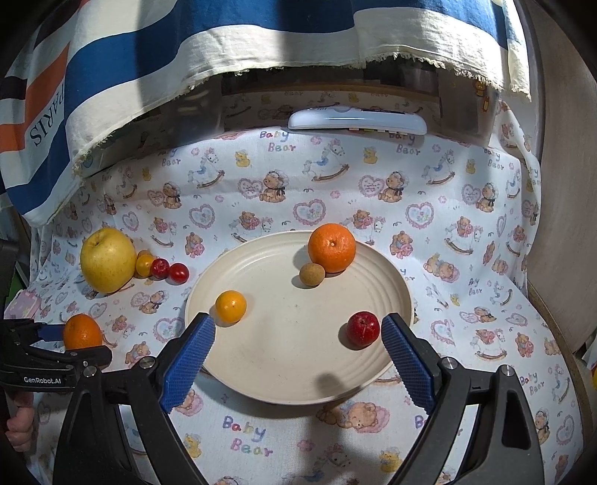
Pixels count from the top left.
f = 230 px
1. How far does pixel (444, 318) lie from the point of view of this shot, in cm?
17.8 cm from the camera.
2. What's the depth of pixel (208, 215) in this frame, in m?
Roughly 0.263 m.
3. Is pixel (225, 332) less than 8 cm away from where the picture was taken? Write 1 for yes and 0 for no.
0
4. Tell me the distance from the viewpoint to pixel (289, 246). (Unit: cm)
Somewhere near 26.6 cm.
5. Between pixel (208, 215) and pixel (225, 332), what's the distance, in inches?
Roughly 5.8 in in a straight line.
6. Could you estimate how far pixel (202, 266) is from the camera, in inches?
Approximately 10.6 in.
